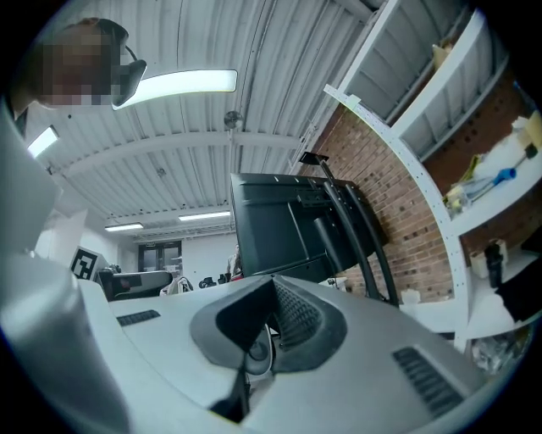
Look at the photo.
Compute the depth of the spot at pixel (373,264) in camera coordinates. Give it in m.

Its depth is about 1.05 m.

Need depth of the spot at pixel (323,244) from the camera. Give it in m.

I'd say 0.63 m.

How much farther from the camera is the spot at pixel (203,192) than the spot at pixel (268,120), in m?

About 1.02 m.

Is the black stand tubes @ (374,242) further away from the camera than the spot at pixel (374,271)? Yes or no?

No.

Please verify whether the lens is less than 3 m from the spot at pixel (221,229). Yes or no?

No.

